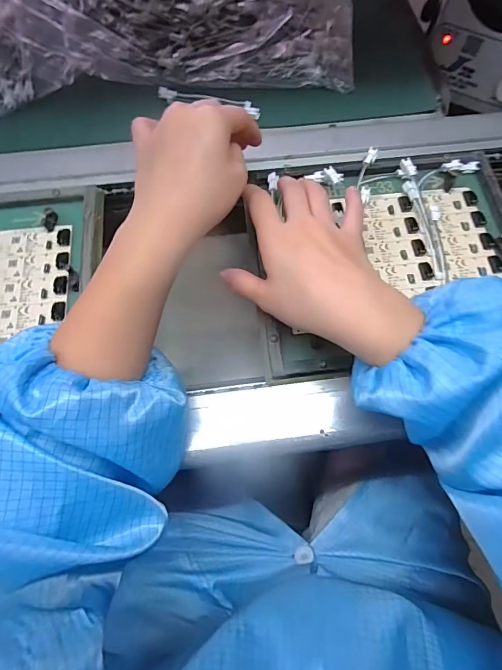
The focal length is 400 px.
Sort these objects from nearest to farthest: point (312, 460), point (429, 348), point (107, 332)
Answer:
point (429, 348) → point (107, 332) → point (312, 460)

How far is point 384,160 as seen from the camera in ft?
1.21

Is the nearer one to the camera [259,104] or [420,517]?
[259,104]

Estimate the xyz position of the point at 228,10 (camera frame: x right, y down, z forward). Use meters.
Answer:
(-0.027, -0.395, 0.447)

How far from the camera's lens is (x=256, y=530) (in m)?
0.48

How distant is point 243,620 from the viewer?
0.950 ft

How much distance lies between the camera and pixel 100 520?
0.25 meters

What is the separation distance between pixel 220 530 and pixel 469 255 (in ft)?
1.31

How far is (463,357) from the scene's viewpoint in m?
0.20

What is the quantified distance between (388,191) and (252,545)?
1.326 feet

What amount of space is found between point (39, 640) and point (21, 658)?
12 millimetres

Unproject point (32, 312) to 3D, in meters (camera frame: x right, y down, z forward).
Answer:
(-0.185, -0.021, 0.344)

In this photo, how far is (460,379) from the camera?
19.7 centimetres

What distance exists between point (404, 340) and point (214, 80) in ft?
1.19

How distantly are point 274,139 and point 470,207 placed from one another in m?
0.20

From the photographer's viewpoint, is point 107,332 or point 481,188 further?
point 481,188

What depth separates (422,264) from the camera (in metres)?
0.35

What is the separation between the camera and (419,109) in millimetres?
398

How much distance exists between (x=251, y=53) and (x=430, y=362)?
399 mm

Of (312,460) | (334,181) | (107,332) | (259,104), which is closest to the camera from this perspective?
(107,332)

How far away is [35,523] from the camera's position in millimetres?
232

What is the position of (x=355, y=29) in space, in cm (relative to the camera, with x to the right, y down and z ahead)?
(12.2, -35.8, 42.7)

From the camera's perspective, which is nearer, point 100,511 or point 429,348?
point 429,348
